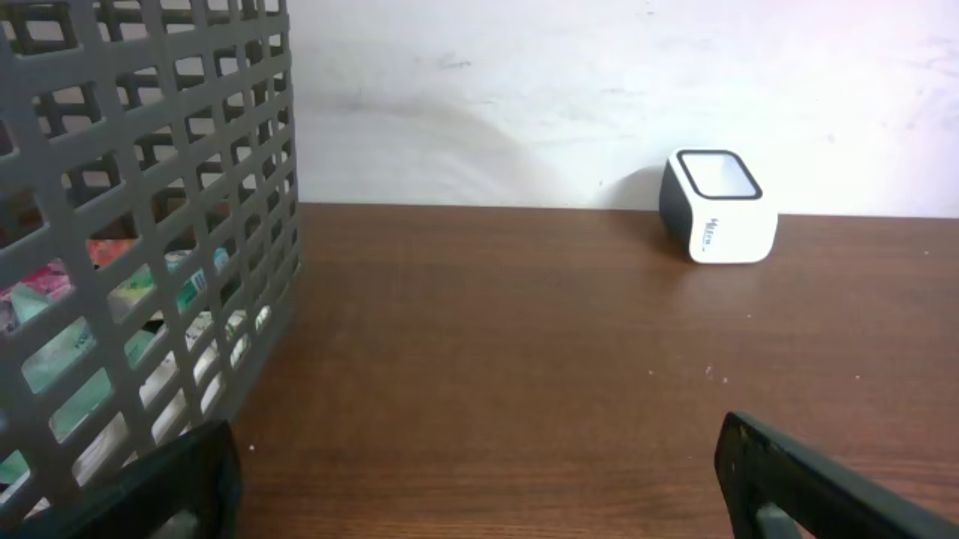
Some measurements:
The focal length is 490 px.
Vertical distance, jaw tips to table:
17.2 cm.
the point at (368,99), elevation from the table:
12.9 cm.
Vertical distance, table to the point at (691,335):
0.0 cm.
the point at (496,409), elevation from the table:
0.0 cm.
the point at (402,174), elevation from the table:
3.9 cm.
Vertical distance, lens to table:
25.0 cm.
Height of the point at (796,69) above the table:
17.5 cm.
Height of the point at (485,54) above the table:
18.1 cm.
